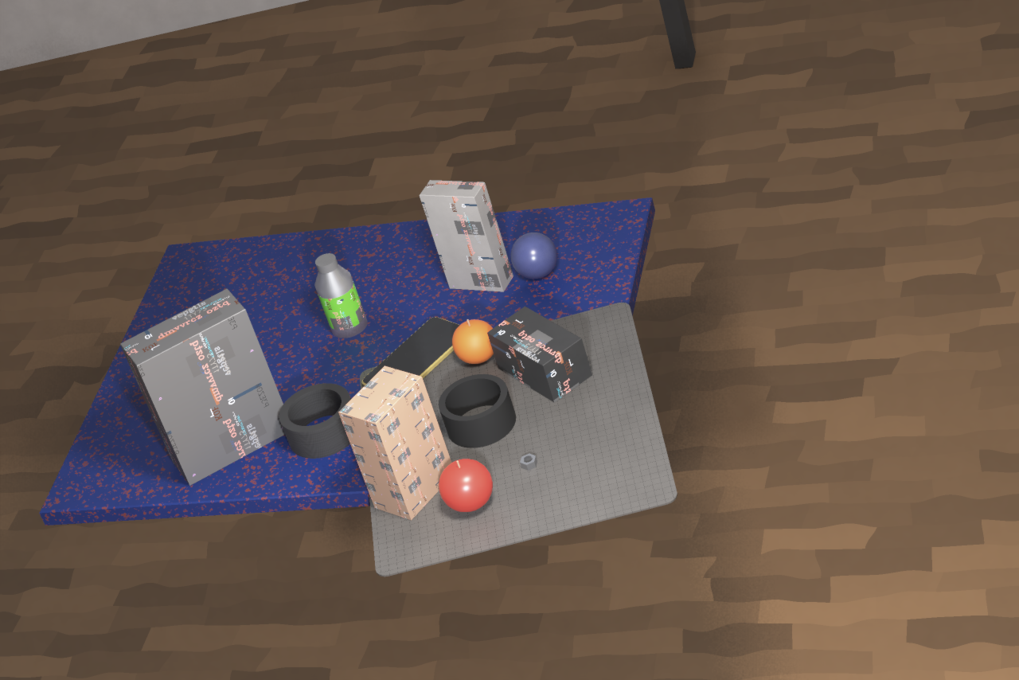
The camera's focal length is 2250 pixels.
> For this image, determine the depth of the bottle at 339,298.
approx. 3.20 metres
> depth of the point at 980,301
approx. 3.93 metres
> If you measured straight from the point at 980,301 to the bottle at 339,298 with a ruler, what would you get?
approx. 1.29 metres
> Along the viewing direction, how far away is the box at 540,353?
approx. 2.99 metres
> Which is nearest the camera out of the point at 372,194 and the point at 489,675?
the point at 489,675
